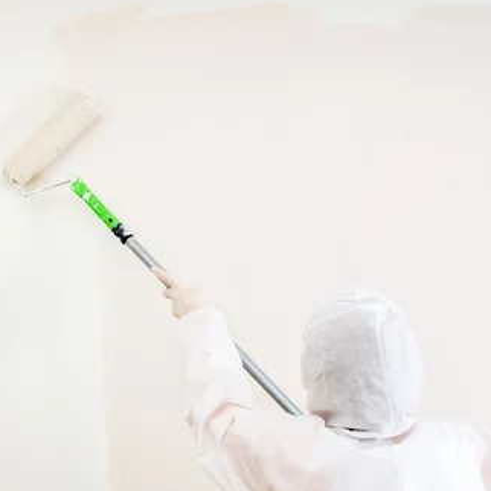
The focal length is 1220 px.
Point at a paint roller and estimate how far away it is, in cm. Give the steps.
Pixel: (52, 151)
Endpoints: (40, 130), (290, 413)
Size in the image = √((290 − 40)² + (413 − 130)²) = 378 px
Physical size ≈ 77.0 cm
Distance = focal length × physical size ÷ size in the image = 1220 × 77.0 ÷ 378 = 248.5 cm
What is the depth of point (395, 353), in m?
2.000
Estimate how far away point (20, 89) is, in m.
2.513
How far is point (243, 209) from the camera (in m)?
2.545
